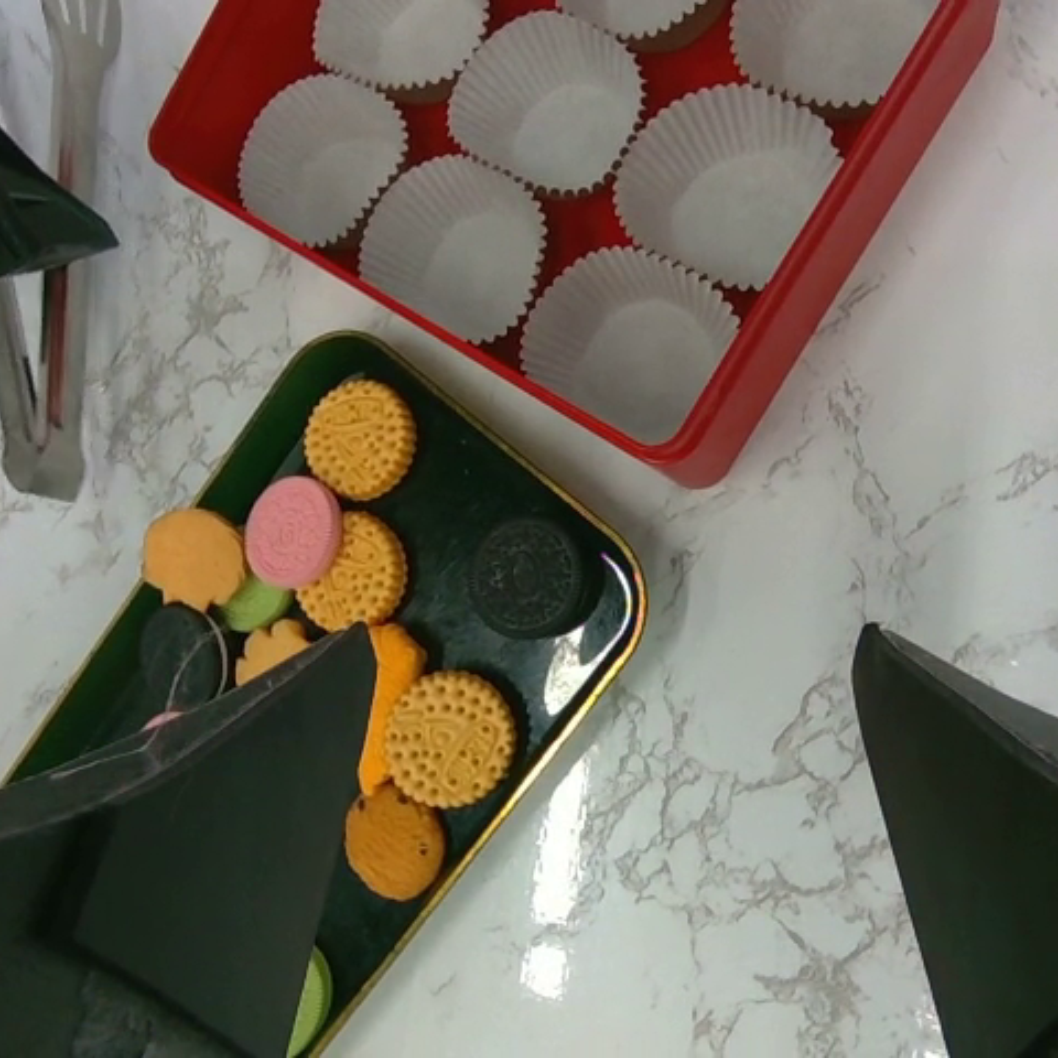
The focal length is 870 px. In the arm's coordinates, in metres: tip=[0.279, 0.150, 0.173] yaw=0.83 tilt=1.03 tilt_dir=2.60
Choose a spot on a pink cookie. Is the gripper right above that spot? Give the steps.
Pink cookie: pixel (294, 527)
Spot straight below the gripper: (753, 649)
Gap right in the picture ~ -0.173 m
Gap up in the picture ~ 0.047 m
Picture right, in the arm's axes = (cos(yaw), sin(yaw)) = (cos(0.83), sin(0.83)) = (0.675, 0.738)
Picture up, in the arm's axes = (-sin(yaw), cos(yaw)) = (-0.738, 0.675)
Move = gap right * picture right + gap up * picture up = -0.173 * (0.675, 0.738) + 0.047 * (-0.738, 0.675) = (-0.151, -0.096) m
Goal = tip + move = (0.279, 0.150) + (-0.151, -0.096) = (0.128, 0.054) m
Distance to move = sqrt((-0.151)**2 + (-0.096)**2) = 0.179 m
Lined up (within 0.02 m)? 0.179 >= 0.02, so no
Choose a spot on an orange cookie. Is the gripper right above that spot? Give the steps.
Orange cookie: pixel (195, 560)
Spot straight below the gripper: (753, 649)
Gap right in the picture ~ -0.216 m
Gap up in the picture ~ 0.036 m
Picture right, in the arm's axes = (cos(yaw), sin(yaw)) = (cos(0.83), sin(0.83)) = (0.675, 0.738)
Picture up, in the arm's axes = (-sin(yaw), cos(yaw)) = (-0.738, 0.675)
Move = gap right * picture right + gap up * picture up = -0.216 * (0.675, 0.738) + 0.036 * (-0.738, 0.675) = (-0.172, -0.135) m
Goal = tip + move = (0.279, 0.150) + (-0.172, -0.135) = (0.107, 0.015) m
Distance to move = sqrt((-0.172)**2 + (-0.135)**2) = 0.219 m
Lined up (within 0.02 m)? 0.219 >= 0.02, so no
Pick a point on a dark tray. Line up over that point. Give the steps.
Dark tray: pixel (470, 483)
Spot straight below the gripper: (753, 649)
Gap right in the picture ~ -0.106 m
Gap up in the picture ~ 0.064 m
Picture right, in the arm's axes = (cos(yaw), sin(yaw)) = (cos(0.83), sin(0.83)) = (0.675, 0.738)
Picture up, in the arm's axes = (-sin(yaw), cos(yaw)) = (-0.738, 0.675)
Move = gap right * picture right + gap up * picture up = -0.106 * (0.675, 0.738) + 0.064 * (-0.738, 0.675) = (-0.119, -0.035) m
Goal = tip + move = (0.279, 0.150) + (-0.119, -0.035) = (0.160, 0.115) m
Distance to move = sqrt((-0.119)**2 + (-0.035)**2) = 0.124 m
Lined up to begin with (within 0.02 m)? 0.124 >= 0.02, so no
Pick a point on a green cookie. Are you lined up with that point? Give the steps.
Green cookie: pixel (258, 605)
Spot straight below the gripper: (753, 649)
Gap right in the picture ~ -0.197 m
Gap up in the picture ~ 0.019 m
Picture right, in the arm's axes = (cos(yaw), sin(yaw)) = (cos(0.83), sin(0.83)) = (0.675, 0.738)
Picture up, in the arm's axes = (-sin(yaw), cos(yaw)) = (-0.738, 0.675)
Move = gap right * picture right + gap up * picture up = -0.197 * (0.675, 0.738) + 0.019 * (-0.738, 0.675) = (-0.147, -0.133) m
Goal = tip + move = (0.279, 0.150) + (-0.147, -0.133) = (0.132, 0.017) m
Distance to move = sqrt((-0.147)**2 + (-0.133)**2) = 0.198 m
Lined up (within 0.02 m)? 0.198 >= 0.02, so no
